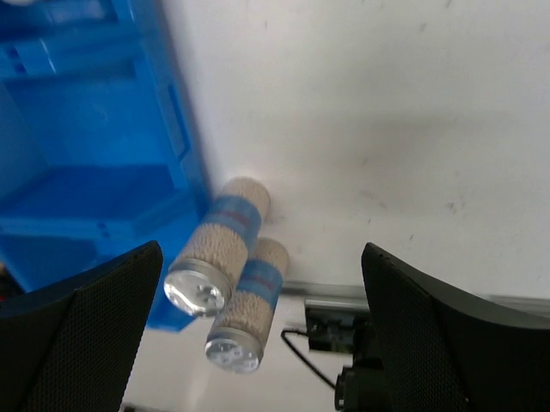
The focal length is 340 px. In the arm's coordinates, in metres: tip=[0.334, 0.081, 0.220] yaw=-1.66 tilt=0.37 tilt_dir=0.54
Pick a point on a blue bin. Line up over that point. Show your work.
Blue bin: at (101, 176)
Where the gripper would land: (318, 108)
Gap right in the image ≈ -0.246 m
Gap up in the image ≈ -0.090 m
Image right, in the arm's axes = (cos(yaw), sin(yaw)) = (cos(-1.66), sin(-1.66)) = (-0.089, -0.996)
Image up, in the arm's axes = (-sin(yaw), cos(yaw)) = (0.996, -0.089)
Move = gap right * image right + gap up * image up = -0.246 * (-0.089, -0.996) + (-0.090) * (0.996, -0.089) = (-0.068, 0.253) m
Goal = tip + move = (0.334, 0.081) + (-0.068, 0.253) = (0.266, 0.334) m
Length of the move = sqrt((-0.068)^2 + 0.253^2) = 0.262 m
Lined up before the move (within 0.02 m)? 0.262 >= 0.02, so no
